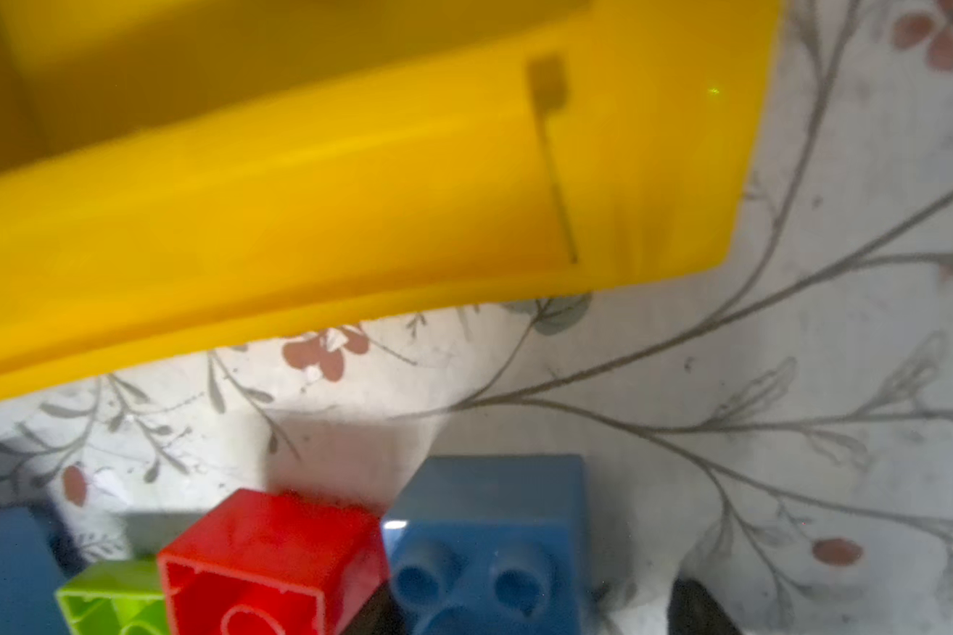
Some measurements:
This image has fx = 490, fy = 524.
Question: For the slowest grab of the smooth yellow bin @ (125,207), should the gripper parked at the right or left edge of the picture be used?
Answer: right

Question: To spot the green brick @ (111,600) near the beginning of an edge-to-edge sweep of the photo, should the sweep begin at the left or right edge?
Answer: left

